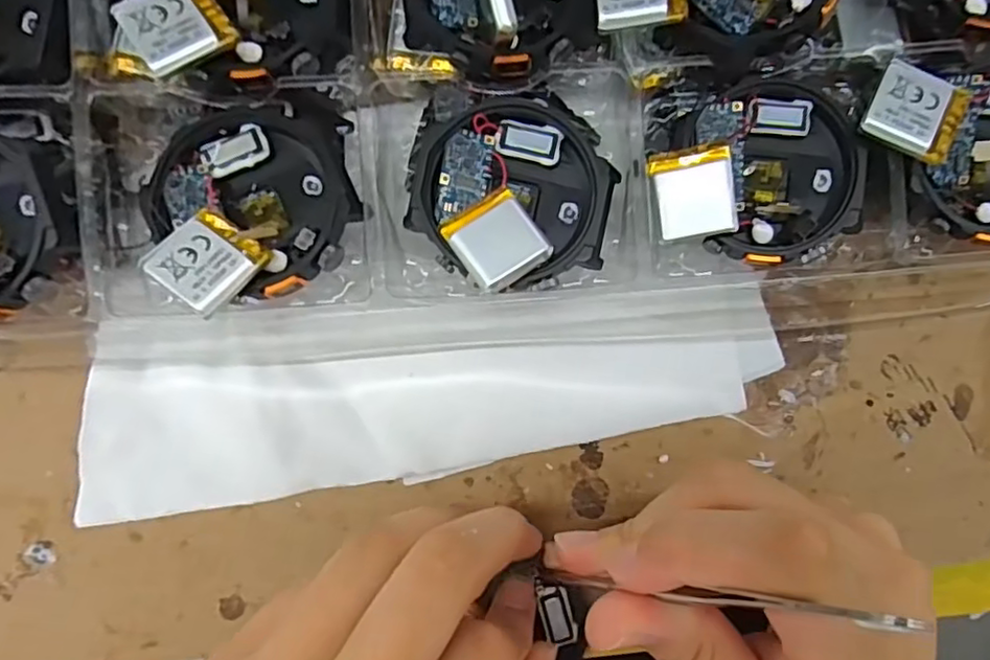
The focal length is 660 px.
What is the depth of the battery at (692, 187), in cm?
17.3
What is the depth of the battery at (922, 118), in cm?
17.1
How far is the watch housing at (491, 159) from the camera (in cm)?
17.7
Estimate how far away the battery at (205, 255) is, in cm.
16.4
